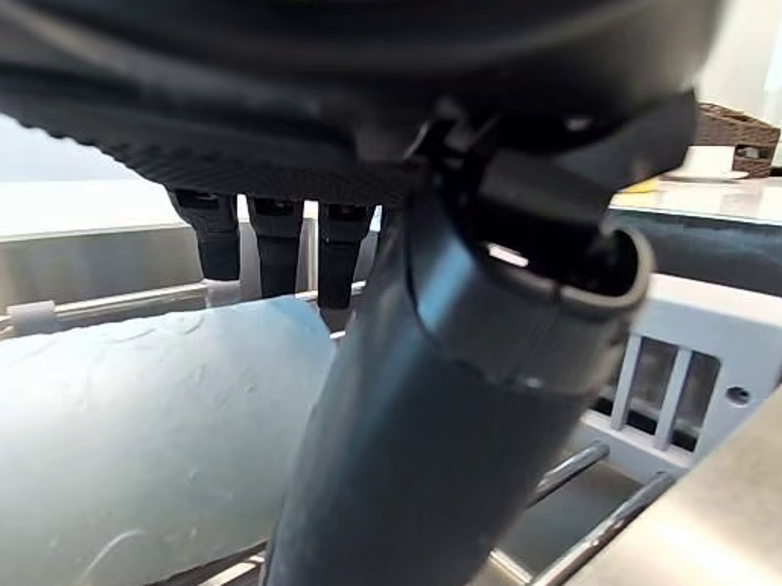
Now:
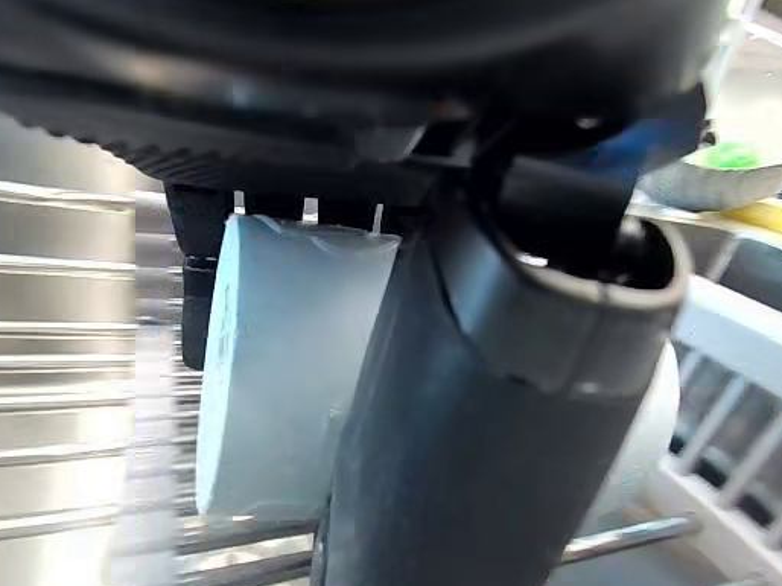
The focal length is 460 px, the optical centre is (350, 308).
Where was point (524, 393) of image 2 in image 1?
on the gripper
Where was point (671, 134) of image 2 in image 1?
on the gripper
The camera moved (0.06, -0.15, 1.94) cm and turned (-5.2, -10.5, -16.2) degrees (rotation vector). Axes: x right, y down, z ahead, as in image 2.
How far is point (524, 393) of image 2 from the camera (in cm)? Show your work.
Same point in image 1: it moves with the camera, so can't triangulate
Depth by eye ~ 5.3 cm
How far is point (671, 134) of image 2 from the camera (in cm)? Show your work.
Same point in image 1: it moves with the camera, so can't triangulate
Depth by eye ~ 5.4 cm
